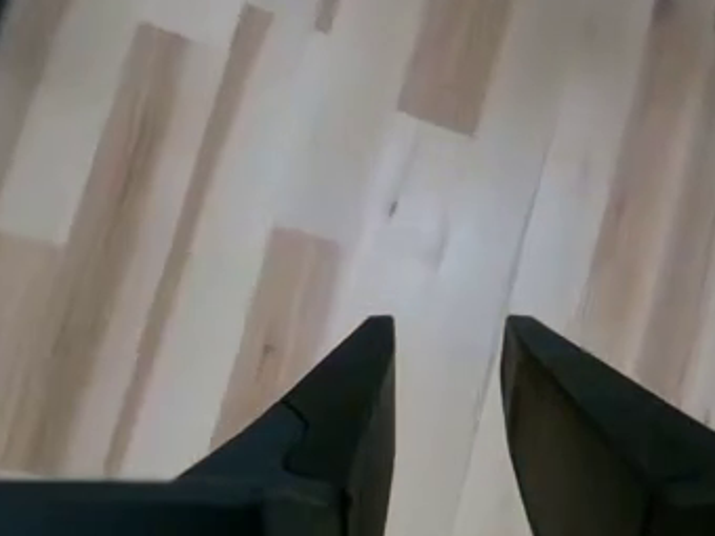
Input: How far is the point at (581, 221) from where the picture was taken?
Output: about 37.7 cm
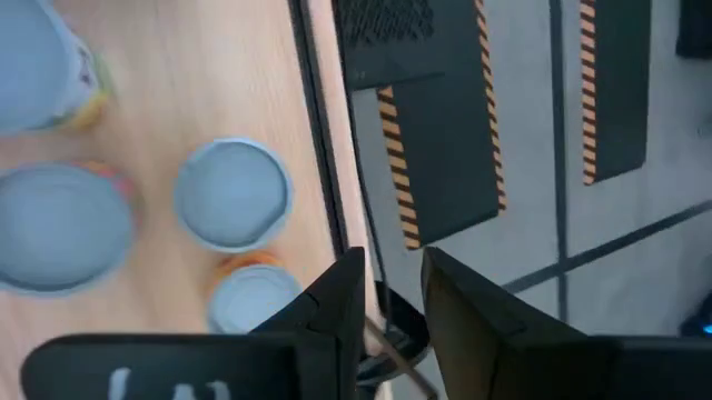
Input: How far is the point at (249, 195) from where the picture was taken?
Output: about 21.0 cm
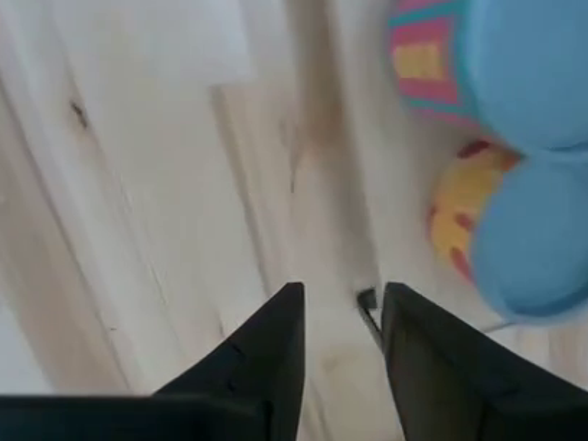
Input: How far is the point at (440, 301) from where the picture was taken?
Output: about 24.8 cm
